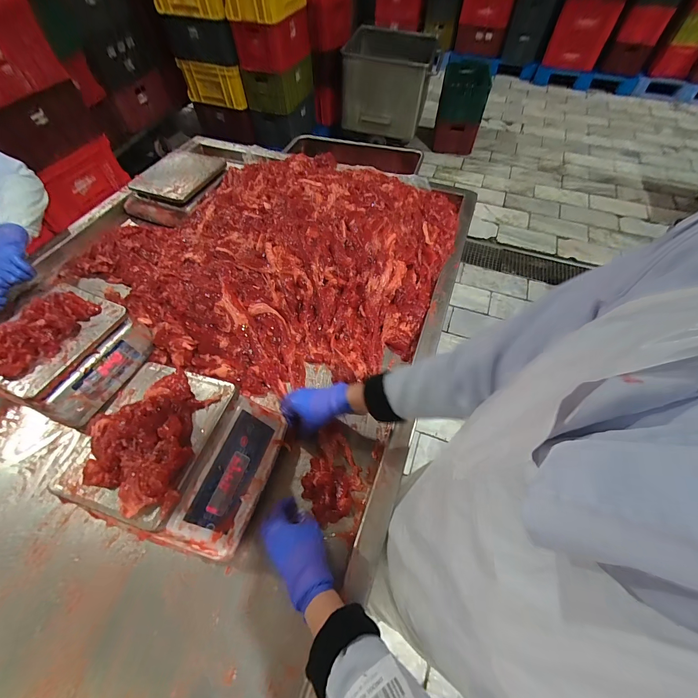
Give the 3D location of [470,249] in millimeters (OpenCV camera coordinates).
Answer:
(795, -652, 2044)

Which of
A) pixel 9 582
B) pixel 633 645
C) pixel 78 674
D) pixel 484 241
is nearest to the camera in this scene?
pixel 633 645

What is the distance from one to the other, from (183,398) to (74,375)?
287mm

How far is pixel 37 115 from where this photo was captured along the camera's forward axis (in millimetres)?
1397

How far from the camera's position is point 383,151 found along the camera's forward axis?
153.7 centimetres

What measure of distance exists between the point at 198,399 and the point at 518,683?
45.0 cm

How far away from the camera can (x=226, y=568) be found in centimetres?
47.5

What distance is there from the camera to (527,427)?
0.20 m

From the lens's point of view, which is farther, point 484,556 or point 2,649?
point 2,649

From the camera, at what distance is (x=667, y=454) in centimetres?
13.3

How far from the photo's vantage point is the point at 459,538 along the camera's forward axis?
221mm

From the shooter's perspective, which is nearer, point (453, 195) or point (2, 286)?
point (2, 286)

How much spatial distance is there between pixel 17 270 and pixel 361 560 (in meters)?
0.88

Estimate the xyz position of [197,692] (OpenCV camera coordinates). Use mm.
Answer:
(-195, 441, 403)

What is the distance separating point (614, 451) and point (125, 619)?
0.64 m

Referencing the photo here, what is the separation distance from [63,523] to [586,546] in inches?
28.29

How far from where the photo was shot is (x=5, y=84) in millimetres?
1291

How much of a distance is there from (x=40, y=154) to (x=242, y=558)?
2024 millimetres

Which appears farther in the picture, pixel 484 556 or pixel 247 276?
pixel 247 276

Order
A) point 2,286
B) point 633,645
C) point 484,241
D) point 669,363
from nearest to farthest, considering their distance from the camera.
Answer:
1. point 633,645
2. point 669,363
3. point 2,286
4. point 484,241

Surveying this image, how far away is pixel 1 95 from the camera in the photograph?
50.97 inches

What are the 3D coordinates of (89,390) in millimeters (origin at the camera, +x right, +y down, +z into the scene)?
(-494, 80, 597)

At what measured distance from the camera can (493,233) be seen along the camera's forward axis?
2.12 meters
